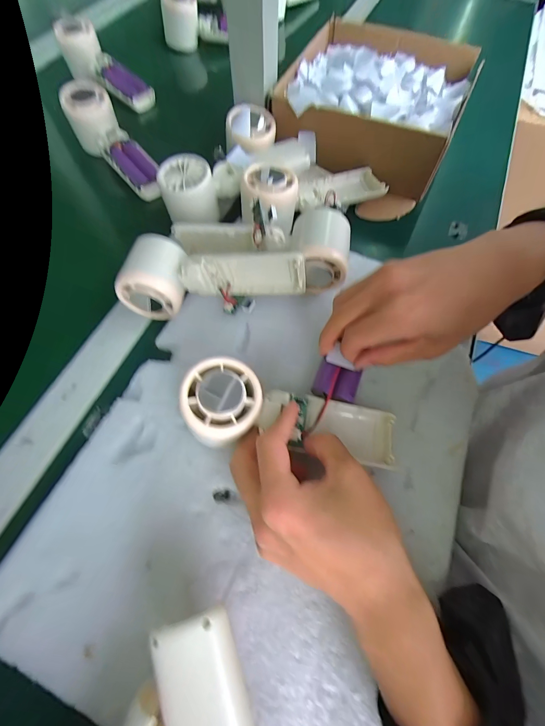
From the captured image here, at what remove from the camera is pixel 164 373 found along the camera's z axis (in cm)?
26.9

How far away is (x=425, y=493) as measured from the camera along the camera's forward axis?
0.23 meters

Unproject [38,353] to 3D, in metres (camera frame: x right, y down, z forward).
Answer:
(-0.463, -0.018, 0.607)

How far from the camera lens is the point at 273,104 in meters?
0.34

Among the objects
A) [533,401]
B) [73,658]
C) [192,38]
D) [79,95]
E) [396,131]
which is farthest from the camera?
[192,38]

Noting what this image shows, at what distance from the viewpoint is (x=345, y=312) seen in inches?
8.83

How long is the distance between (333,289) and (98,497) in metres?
0.26

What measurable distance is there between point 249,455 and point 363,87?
1.363ft

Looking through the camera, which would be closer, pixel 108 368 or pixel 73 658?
pixel 73 658

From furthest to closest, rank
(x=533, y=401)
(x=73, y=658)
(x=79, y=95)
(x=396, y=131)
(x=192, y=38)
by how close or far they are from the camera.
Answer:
(x=192, y=38) > (x=79, y=95) > (x=396, y=131) > (x=533, y=401) > (x=73, y=658)

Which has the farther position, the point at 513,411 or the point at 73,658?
the point at 513,411

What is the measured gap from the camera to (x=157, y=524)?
8.72 inches

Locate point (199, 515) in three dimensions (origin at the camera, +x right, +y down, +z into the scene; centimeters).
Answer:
(-5.4, 11.2, 22.6)

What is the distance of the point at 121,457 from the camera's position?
0.24 m

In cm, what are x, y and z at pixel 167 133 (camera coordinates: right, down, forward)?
(-16.5, -36.1, 48.2)

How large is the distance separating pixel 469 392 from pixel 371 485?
0.469 feet

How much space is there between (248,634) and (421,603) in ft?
0.37

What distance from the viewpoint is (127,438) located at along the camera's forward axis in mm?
244

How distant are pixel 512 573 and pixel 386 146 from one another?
39.6cm

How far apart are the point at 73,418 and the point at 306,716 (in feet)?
0.86

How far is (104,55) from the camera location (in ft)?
1.49

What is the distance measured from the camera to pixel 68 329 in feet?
2.07

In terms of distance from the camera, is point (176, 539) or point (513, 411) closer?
point (176, 539)
